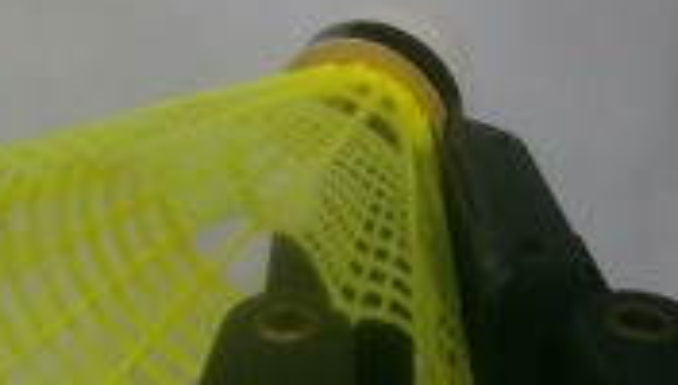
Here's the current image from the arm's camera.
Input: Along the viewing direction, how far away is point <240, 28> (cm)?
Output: Point <240, 28> sits about 17.9 cm away.
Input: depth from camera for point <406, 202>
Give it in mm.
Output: Roughly 94 mm.
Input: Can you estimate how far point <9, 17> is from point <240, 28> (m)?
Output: That's roughly 0.047 m.
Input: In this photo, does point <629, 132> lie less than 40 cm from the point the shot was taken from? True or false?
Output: True.
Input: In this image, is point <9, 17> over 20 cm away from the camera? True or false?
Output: False.
